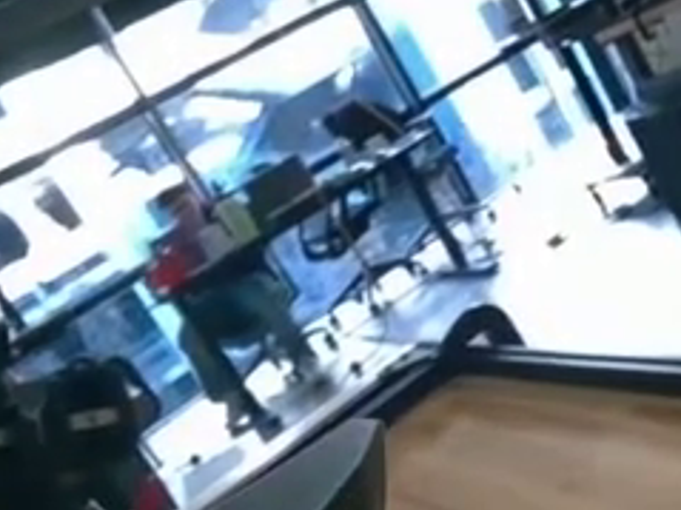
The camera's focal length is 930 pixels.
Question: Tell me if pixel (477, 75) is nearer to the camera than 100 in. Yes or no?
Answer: no

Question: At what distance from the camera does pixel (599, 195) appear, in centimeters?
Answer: about 436.2 cm

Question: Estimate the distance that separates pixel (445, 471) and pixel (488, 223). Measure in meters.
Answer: about 4.069 m

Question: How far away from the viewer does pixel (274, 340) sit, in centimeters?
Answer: about 429.8 cm

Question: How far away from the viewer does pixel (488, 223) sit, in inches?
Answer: about 182.5 in

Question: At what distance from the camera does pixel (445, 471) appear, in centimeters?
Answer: about 63.4 cm

